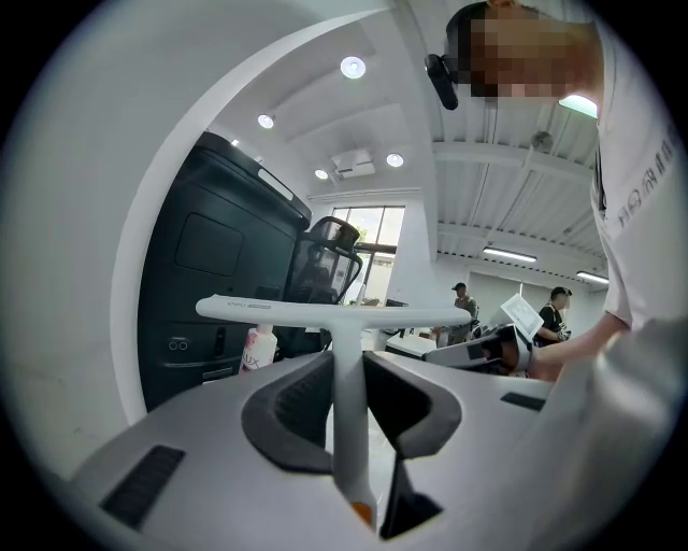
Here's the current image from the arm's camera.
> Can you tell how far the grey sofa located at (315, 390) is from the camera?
This image doesn't seem to have a grey sofa in it.
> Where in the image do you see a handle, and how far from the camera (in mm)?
(346, 413), 88 mm
